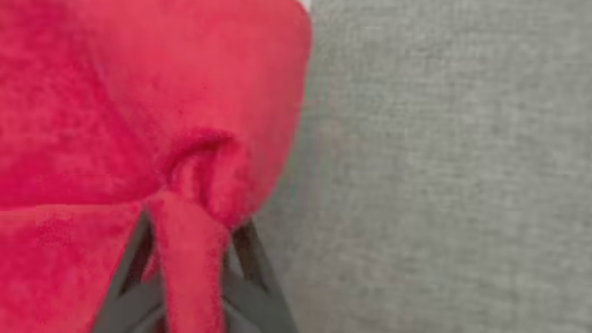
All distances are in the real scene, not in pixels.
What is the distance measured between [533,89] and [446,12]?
3.3cm

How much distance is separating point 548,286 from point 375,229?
0.036 meters

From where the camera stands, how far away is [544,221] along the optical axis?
136mm

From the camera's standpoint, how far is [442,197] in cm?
14.1

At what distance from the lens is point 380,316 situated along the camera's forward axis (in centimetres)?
13.1

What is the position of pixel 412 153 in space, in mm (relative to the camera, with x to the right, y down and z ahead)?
(28, -3, 147)

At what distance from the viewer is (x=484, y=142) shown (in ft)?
0.480

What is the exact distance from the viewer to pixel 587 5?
16.1 cm

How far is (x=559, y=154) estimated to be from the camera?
0.468ft

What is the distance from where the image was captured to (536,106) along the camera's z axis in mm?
149

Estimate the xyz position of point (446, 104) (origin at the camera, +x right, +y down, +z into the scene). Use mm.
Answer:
(37, -16, 153)

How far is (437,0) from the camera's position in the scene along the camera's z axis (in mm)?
169

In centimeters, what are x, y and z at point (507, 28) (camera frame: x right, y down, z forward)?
(5.4, -3.7, 16.1)

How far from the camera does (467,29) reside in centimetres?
16.3
